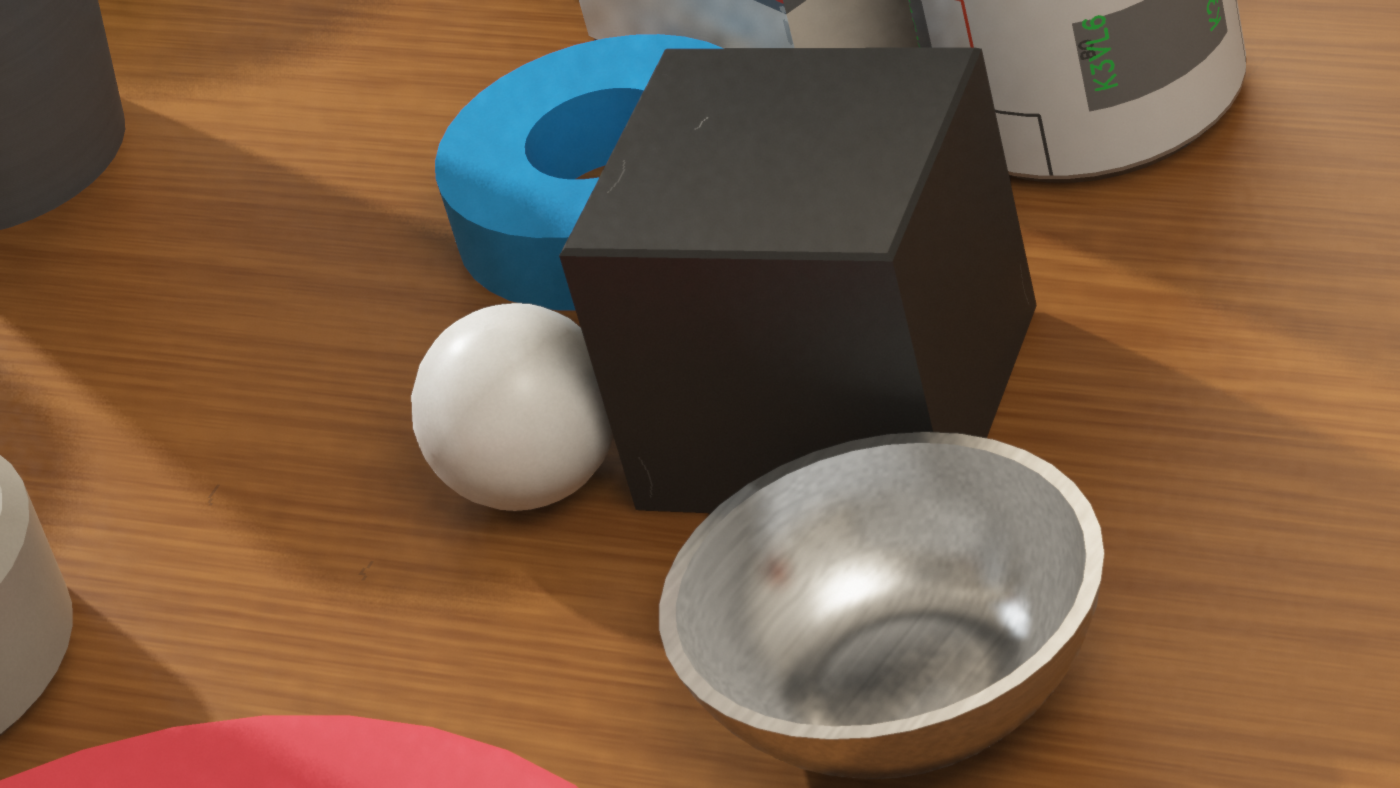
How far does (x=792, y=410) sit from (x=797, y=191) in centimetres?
4.1

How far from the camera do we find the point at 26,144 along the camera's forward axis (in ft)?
2.992

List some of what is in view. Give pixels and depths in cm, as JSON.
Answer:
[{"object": "bowl", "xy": [885, 602], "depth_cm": 75.6}, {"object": "block", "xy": [797, 262], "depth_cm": 74.3}]

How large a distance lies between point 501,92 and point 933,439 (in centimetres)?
17.6

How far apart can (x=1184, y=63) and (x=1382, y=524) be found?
0.415ft

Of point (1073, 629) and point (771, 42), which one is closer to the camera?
point (1073, 629)

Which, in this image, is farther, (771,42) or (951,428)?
(771,42)

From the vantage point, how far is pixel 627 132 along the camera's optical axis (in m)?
0.784

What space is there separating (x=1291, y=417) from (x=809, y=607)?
0.100m

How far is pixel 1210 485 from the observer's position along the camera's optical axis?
2.521 ft

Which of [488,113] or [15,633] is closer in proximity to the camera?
[15,633]

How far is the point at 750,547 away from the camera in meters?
0.751

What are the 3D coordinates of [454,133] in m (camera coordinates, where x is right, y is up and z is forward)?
(-0.052, 0.055, 0.879)

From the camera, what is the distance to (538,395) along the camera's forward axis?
30.73 inches

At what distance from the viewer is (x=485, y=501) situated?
0.793m

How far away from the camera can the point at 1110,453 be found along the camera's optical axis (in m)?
0.782

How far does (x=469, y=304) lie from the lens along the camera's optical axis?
2.833 feet

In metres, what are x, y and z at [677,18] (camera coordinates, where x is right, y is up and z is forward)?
(-0.005, 0.081, 0.896)
